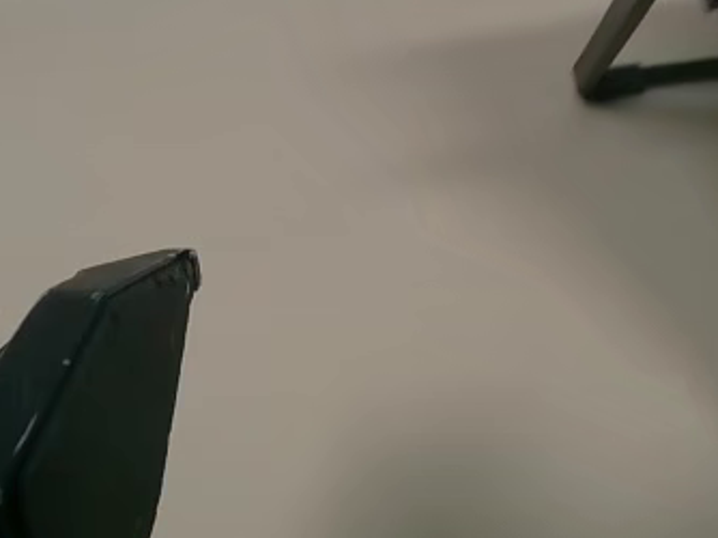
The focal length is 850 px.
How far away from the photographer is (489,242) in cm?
25.6

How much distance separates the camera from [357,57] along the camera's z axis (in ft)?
1.124

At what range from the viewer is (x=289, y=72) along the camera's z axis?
0.344 m

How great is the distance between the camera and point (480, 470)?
0.651ft

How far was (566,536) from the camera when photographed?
18.1 centimetres

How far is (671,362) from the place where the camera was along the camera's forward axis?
0.707ft

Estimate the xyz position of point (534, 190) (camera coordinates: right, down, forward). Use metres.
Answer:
(0.056, -0.025, 0.269)

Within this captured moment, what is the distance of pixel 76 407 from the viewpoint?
0.228 feet

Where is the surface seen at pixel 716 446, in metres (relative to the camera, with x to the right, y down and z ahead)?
(0.082, 0.041, 0.192)

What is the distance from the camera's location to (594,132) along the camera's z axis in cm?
28.5

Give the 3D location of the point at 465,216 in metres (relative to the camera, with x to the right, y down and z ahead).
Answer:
(0.034, -0.017, 0.267)

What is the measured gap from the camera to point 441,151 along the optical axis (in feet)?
0.955
